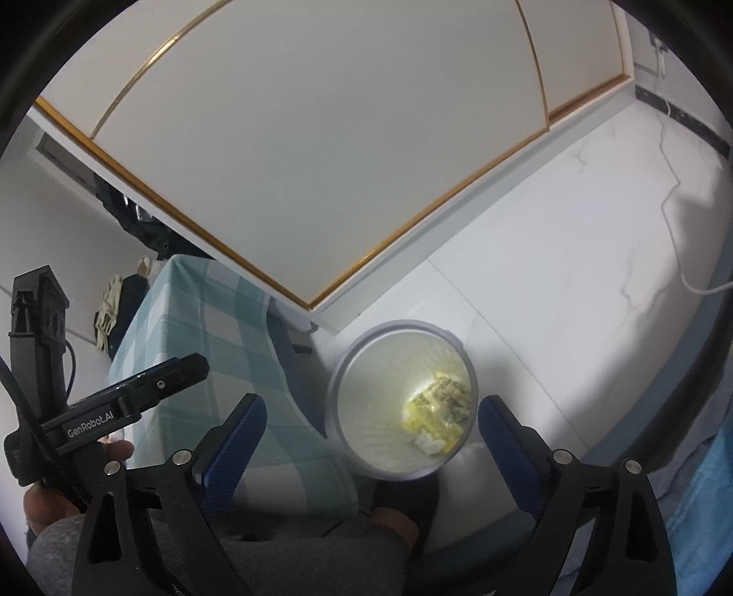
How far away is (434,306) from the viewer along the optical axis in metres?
0.610

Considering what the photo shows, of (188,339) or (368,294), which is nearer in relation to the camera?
(188,339)

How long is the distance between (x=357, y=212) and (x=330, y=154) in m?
0.130

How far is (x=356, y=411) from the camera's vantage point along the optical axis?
15.71 inches

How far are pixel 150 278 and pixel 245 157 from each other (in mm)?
1588

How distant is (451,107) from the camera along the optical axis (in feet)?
1.304

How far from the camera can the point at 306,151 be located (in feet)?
1.204

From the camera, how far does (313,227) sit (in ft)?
1.556

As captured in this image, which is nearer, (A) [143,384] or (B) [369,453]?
(A) [143,384]

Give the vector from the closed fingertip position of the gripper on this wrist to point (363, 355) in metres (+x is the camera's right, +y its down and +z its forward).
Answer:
(-0.014, 0.015, 0.261)

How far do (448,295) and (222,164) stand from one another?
50.3 cm

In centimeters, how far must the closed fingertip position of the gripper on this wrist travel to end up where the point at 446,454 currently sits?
19.5

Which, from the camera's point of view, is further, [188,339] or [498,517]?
[498,517]

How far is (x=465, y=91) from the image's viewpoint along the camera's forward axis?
377mm

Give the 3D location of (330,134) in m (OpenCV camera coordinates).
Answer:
(-0.065, -0.280, 0.362)

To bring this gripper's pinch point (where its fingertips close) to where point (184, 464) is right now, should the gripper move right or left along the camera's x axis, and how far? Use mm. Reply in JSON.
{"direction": "left", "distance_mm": 59}

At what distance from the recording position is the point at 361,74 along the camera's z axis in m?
0.303

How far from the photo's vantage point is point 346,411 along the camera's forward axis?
38.0 centimetres

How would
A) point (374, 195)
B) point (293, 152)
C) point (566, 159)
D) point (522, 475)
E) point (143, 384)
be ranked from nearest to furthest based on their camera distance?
point (522, 475) → point (143, 384) → point (293, 152) → point (374, 195) → point (566, 159)

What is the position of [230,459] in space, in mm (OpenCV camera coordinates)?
(-48, 47, 77)

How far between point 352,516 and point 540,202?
2.485 ft

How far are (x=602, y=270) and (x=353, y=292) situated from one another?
0.558 meters

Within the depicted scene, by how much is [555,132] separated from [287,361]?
0.884 meters

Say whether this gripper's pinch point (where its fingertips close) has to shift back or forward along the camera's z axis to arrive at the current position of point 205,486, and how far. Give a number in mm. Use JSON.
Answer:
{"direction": "back", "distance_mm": 68}

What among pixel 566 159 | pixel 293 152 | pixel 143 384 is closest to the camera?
pixel 143 384

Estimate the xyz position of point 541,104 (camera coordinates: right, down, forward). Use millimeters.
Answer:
(403, -511, 440)

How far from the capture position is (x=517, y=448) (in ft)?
0.245
